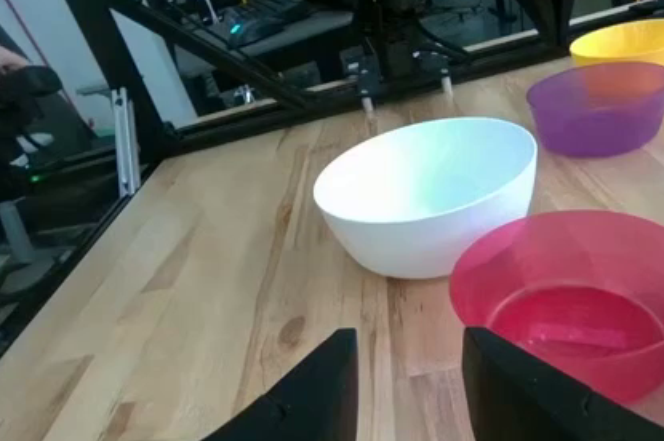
On the image's horizontal axis, does the large white plastic bowl at (431, 184) fall left or right of the purple bowl at (599, 104)?
=> left
Hey, in this wrist-cam shot, is the purple bowl at (599, 104) down or up from the large white plastic bowl at (431, 184)?
=> up
